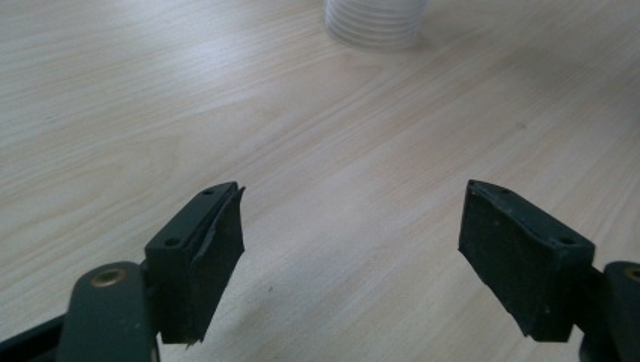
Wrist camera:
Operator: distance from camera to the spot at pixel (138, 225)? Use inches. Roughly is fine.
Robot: Estimated at 6 inches.
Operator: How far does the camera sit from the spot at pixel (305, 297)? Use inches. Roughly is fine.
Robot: 5 inches, roughly.
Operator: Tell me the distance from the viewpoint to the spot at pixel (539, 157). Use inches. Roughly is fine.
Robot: Approximately 7 inches.
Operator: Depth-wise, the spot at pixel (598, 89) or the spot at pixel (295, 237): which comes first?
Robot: That would be the spot at pixel (295, 237).
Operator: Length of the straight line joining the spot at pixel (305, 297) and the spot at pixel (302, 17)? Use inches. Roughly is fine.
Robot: 8 inches
